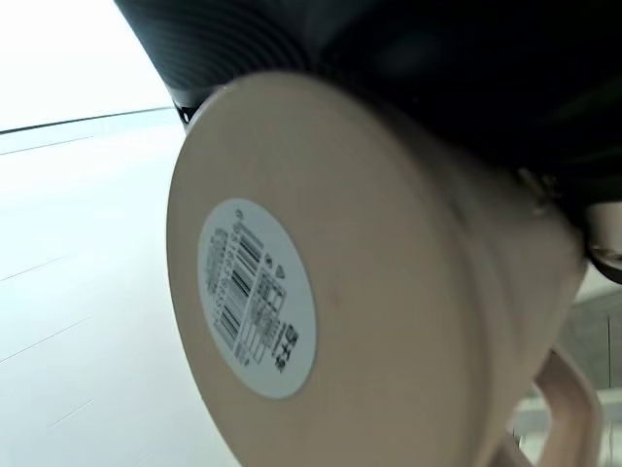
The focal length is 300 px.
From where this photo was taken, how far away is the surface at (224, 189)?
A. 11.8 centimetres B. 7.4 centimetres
B.

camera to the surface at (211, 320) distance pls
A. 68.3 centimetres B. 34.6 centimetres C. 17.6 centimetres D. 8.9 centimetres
D.

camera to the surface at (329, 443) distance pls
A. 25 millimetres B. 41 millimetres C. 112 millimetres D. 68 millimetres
D.

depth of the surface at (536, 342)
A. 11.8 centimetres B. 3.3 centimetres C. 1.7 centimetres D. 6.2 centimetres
D.

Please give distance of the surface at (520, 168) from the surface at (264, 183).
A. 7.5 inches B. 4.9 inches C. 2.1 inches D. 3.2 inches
C.

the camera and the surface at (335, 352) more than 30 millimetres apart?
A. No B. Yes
B.

